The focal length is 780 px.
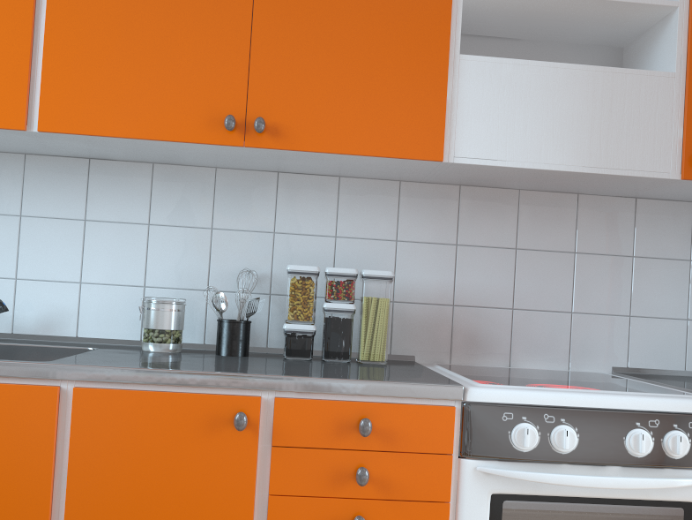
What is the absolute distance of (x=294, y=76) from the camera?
2.03 metres

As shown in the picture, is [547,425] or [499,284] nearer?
[547,425]

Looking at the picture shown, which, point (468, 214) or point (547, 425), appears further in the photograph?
point (468, 214)

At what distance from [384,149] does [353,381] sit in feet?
2.15

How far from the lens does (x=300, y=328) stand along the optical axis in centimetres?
214

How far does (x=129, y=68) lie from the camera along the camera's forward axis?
2.00 metres

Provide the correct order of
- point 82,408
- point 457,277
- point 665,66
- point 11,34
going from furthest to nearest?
1. point 457,277
2. point 665,66
3. point 11,34
4. point 82,408

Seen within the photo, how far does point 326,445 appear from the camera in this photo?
1.68m

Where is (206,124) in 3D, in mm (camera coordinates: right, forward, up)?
(-356, 2009, 347)

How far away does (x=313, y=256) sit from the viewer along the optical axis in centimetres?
237

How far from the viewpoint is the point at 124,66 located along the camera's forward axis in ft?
6.56

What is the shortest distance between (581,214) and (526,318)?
369 mm

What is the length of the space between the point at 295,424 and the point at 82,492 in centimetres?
47

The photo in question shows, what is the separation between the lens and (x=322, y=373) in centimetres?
180

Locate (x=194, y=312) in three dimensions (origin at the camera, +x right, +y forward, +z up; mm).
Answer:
(-454, 2338, -156)

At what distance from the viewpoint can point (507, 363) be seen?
240cm

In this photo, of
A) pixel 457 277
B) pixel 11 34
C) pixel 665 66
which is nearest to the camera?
pixel 11 34

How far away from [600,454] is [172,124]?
4.27 ft

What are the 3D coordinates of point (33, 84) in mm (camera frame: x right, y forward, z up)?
(-790, 1993, 444)

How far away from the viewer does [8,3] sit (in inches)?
78.3

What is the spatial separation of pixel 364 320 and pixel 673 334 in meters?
1.02

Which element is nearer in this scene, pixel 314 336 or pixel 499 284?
pixel 314 336

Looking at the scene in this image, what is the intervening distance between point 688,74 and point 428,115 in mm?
716
